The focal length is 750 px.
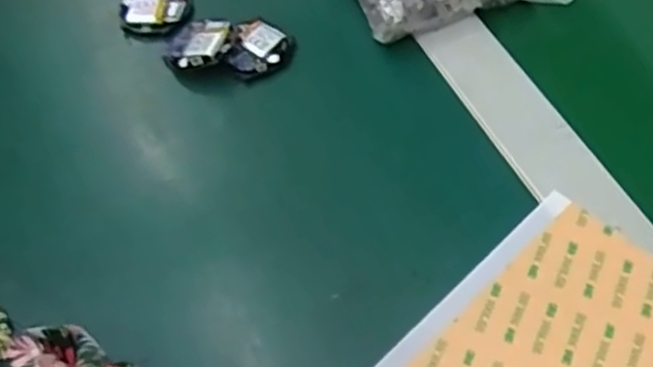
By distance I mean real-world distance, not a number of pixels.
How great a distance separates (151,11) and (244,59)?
0.076 m

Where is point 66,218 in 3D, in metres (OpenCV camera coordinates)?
(-0.141, 0.020, 0.413)

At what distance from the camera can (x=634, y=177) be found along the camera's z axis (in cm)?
73.5

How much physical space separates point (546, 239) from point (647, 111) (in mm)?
410

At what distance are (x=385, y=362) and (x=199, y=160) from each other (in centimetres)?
16.0

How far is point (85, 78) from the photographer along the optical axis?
1.549ft

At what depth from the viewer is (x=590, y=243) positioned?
351 millimetres

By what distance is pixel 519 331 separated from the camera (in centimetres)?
32.7

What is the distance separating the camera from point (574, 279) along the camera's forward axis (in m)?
0.340

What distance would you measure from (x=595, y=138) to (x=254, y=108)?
0.420 meters

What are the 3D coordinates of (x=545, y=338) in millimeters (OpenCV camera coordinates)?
(97, 69, 323)

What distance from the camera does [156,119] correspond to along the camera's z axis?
0.431 metres

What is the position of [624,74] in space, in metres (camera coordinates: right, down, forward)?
(0.276, -0.100, 0.682)

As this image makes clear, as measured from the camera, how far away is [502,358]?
0.322 m

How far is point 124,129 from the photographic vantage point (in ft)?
1.425

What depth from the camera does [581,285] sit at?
0.338 m

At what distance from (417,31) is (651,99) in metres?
0.361

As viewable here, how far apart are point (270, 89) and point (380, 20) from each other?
74mm
